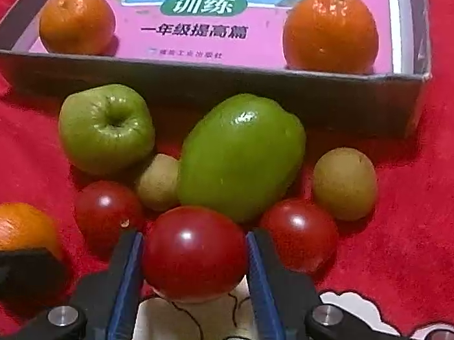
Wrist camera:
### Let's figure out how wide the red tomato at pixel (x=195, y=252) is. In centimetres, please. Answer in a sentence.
I'd put it at 2.9 cm.

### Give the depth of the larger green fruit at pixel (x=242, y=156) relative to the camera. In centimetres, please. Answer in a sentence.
The depth is 13.7 cm.

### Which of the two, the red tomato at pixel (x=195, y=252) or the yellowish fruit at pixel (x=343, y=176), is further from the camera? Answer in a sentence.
The yellowish fruit lies farther out.

